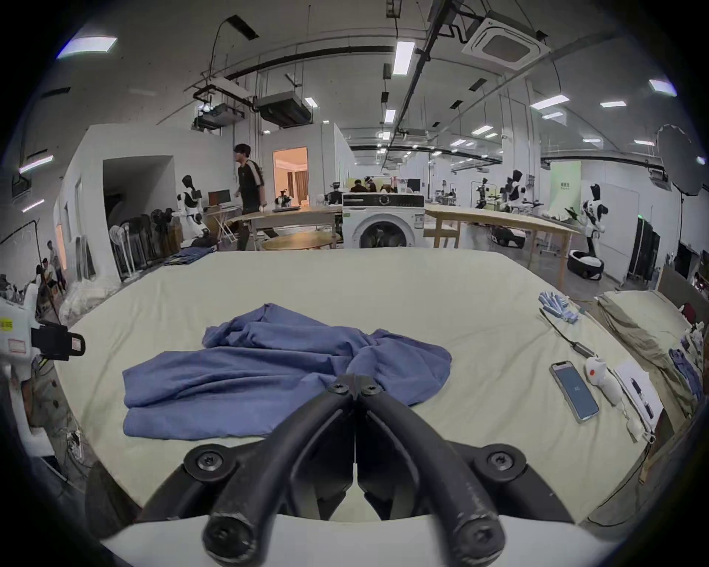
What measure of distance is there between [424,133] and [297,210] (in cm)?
761.3

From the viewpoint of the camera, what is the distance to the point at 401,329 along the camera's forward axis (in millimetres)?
438

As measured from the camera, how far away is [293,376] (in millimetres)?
298

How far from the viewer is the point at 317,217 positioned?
59.38 inches

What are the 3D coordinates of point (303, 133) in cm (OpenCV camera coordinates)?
(-150.6, -446.7, 510.1)

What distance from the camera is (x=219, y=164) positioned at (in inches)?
175.89

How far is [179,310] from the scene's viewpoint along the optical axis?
0.491 meters

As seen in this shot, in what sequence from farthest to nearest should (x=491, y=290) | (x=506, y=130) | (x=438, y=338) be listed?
(x=506, y=130) → (x=491, y=290) → (x=438, y=338)

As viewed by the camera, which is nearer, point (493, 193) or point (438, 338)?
point (438, 338)

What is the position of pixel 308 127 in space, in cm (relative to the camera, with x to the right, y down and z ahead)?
(-134.8, -463.8, 501.5)

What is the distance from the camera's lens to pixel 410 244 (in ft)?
4.893

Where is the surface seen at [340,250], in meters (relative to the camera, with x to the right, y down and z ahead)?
(-0.072, -0.171, 1.057)

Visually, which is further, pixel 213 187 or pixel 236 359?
pixel 213 187

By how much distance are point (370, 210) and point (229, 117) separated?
5.731 metres

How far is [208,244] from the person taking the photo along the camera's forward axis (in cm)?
314.2

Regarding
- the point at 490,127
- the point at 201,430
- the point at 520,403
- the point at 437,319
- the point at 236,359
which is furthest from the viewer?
the point at 490,127

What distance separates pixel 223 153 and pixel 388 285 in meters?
6.635

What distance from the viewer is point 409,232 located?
1446 millimetres

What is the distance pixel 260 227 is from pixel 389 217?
103.1 cm

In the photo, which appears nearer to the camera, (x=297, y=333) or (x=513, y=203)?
(x=297, y=333)

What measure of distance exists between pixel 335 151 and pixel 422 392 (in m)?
6.688

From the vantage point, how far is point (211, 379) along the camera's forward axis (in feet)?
0.894

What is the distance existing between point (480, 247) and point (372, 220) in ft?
9.889
